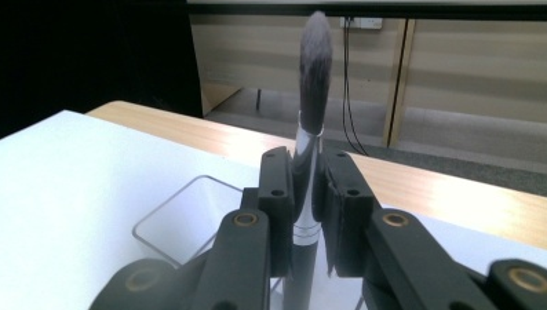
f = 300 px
The point at (192,183) vs the point at (138,13): is the first one nearer the camera? (Y/N) Y
Is the point at (72,97) located more distant from the camera compared to the point at (250,172)? (Y/N) Y
I want to know how far the point at (283,11) is from the camera. Approx. 966 mm
Please tell me the depth of the point at (522,25) as seen from the camera. Approx. 996 mm
Distance of the point at (137,112) from the lens? Approx. 592 mm
distance the point at (138,13) and the point at (522,25) Approx. 1341 mm
